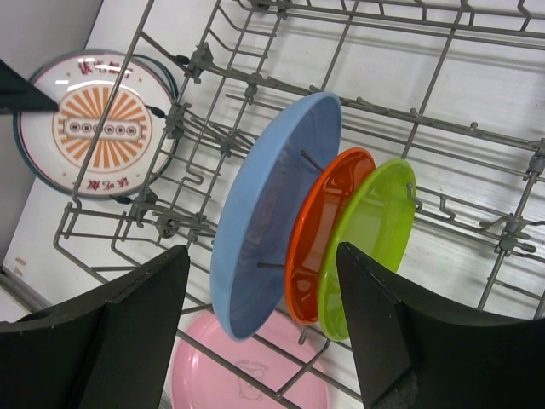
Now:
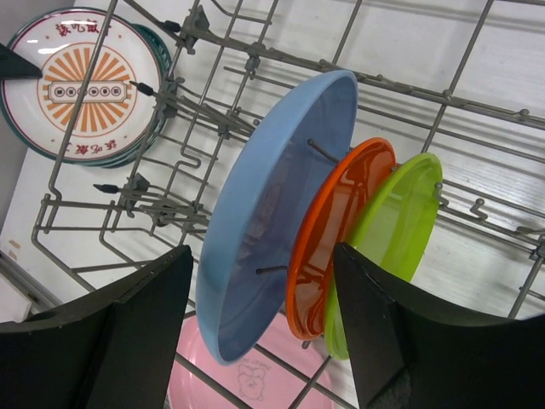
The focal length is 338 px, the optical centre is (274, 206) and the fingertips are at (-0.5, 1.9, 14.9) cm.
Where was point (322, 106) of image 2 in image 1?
[311, 123]
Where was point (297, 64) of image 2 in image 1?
[290, 91]
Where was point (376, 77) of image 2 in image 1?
[357, 101]
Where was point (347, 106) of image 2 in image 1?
[333, 122]
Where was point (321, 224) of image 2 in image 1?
[312, 228]
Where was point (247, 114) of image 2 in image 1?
[246, 134]
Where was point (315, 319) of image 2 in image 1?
[311, 308]
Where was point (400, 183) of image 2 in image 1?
[378, 184]
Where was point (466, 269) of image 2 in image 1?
[443, 268]
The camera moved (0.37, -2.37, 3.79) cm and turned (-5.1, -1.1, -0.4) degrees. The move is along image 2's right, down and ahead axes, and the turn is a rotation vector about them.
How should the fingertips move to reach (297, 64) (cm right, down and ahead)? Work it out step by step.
In image 1: (290, 91)
Lens distortion: small
Corrected for the turn = (290, 91) rotated by (5.1, 1.1, 0.4) degrees = (298, 56)
Parallax in y = 56 − 64 = -8 px, too small to triangulate
Depth by eye ≈ 33.4 cm
Right of the camera ≈ 2.3 cm
Down from the camera ≈ -14.2 cm
From the fingertips = (right, down, depth) − fingertips = (2.3, -14.2, 33.4) − (-0.5, 1.9, 14.9) = (2.8, -16.1, 18.5) cm
If I closed now, would that point be between the fingertips? no
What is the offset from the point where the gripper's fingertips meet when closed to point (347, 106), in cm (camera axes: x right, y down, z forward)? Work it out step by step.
In image 1: (333, 122)
Lens distortion: small, but the point shifts too little to triangulate reliably
Depth by eye ≈ 23.0 cm
Right of the camera = (x − centre x) × depth ÷ focal length = (347 − 274) × 23.0 ÷ 338 = 5.0 cm
Down from the camera = (y − centre y) × depth ÷ focal length = (106 − 206) × 23.0 ÷ 338 = -6.8 cm
From the fingertips = (right, down, depth) − fingertips = (5.0, -6.8, 23.0) − (-0.5, 1.9, 14.9) = (5.5, -8.7, 8.1) cm
If I closed now, would that point be between the fingertips? no
